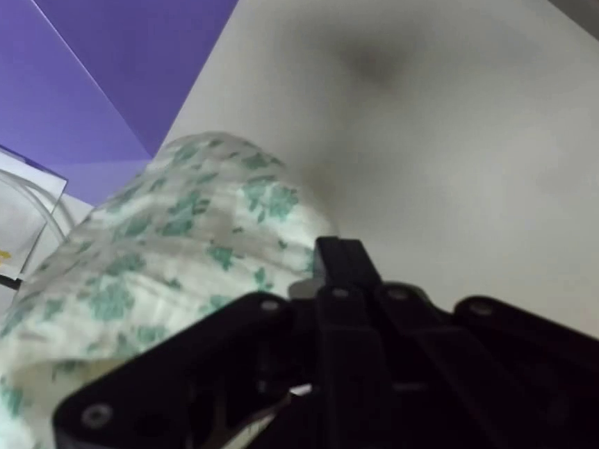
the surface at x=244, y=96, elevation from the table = 0.0 inches
